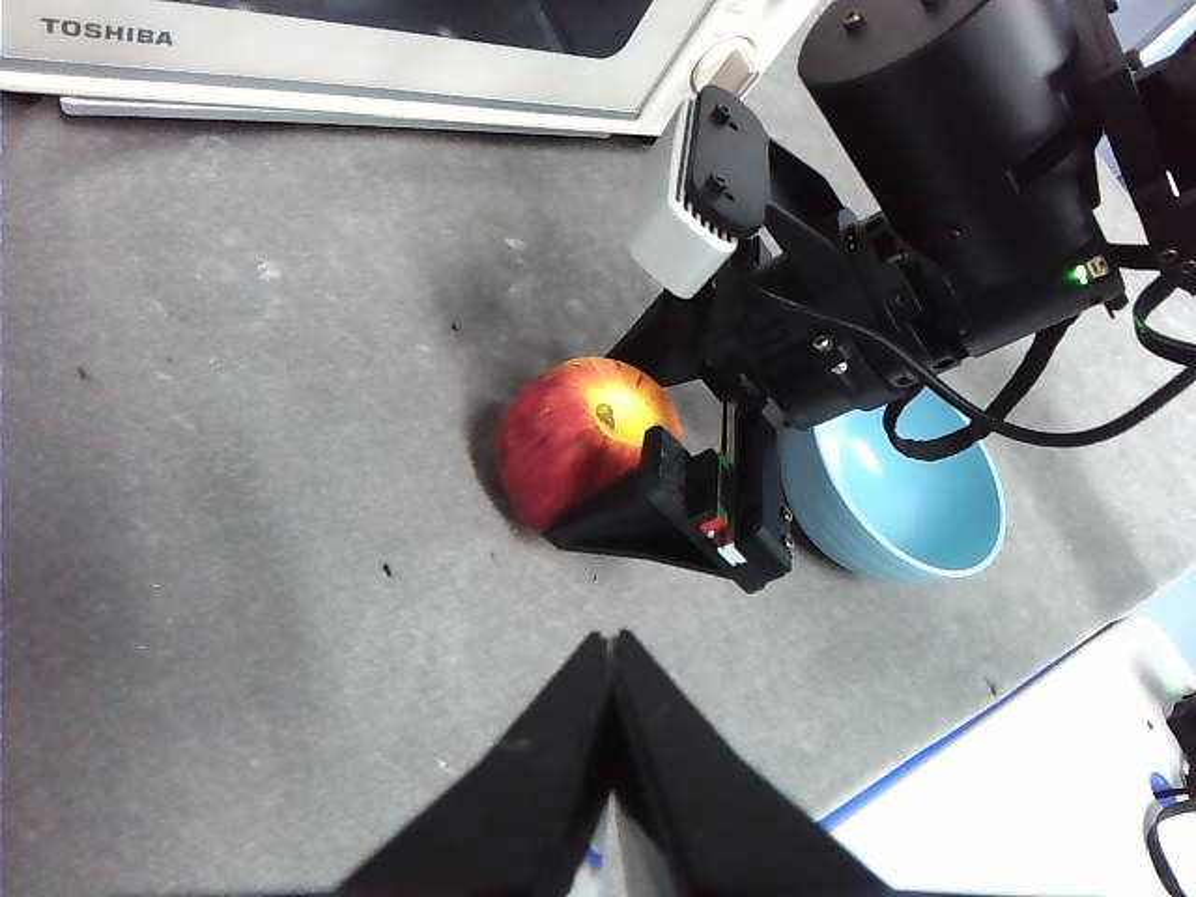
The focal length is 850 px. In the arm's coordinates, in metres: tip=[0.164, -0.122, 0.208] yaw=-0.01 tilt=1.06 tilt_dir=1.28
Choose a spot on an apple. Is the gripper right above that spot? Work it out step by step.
Apple: pixel (582, 440)
Spot straight below the gripper: (340, 880)
Offset right in the image ≈ 0.049 m
Offset up in the image ≈ 0.140 m
Image right, in the arm's axes = (cos(yaw), sin(yaw)) = (cos(-0.01), sin(-0.01)) = (1.000, -0.010)
Image up, in the arm's axes = (-sin(yaw), cos(yaw)) = (0.010, 1.000)
Move = offset right * image right + offset up * image up = 0.049 * (1.000, -0.010) + 0.140 * (0.010, 1.000) = (0.050, 0.140) m
Target = tip + move = (0.164, -0.122) + (0.050, 0.140) = (0.214, 0.018) m
Distance to move = sqrt(0.050^2 + 0.140^2) = 0.149 m
Lined up (within 0.02 m)? 0.149 >= 0.02, so no
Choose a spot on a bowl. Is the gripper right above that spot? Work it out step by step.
Bowl: pixel (897, 494)
Spot straight below the gripper: (340, 880)
Offset right in the image ≈ 0.260 m
Offset up in the image ≈ 0.206 m
Image right, in the arm's axes = (cos(yaw), sin(yaw)) = (cos(-0.01), sin(-0.01)) = (1.000, -0.010)
Image up, in the arm's axes = (-sin(yaw), cos(yaw)) = (0.010, 1.000)
Move = offset right * image right + offset up * image up = 0.260 * (1.000, -0.010) + 0.206 * (0.010, 1.000) = (0.262, 0.203) m
Target = tip + move = (0.164, -0.122) + (0.262, 0.203) = (0.426, 0.081) m
Distance to move = sqrt(0.262^2 + 0.203^2) = 0.331 m
Lined up (within 0.02 m)? 0.331 >= 0.02, so no
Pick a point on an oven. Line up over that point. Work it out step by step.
Oven: pixel (357, 56)
Spot straight below the gripper: (340, 880)
Offset right in the image ≈ -0.063 m (measured parallel to the ground, though from here the point appears right of the landing spot)
Offset up in the image ≈ 0.298 m
Image right, in the arm's axes = (cos(yaw), sin(yaw)) = (cos(-0.01), sin(-0.01)) = (1.000, -0.010)
Image up, in the arm's axes = (-sin(yaw), cos(yaw)) = (0.010, 1.000)
Move = offset right * image right + offset up * image up = -0.063 * (1.000, -0.010) + 0.298 * (0.010, 1.000) = (-0.060, 0.299) m
Target = tip + move = (0.164, -0.122) + (-0.060, 0.299) = (0.104, 0.177) m
Distance to move = sqrt((-0.060)^2 + 0.299^2) = 0.305 m
Lined up already (within 0.02 m)? 0.305 >= 0.02, so no
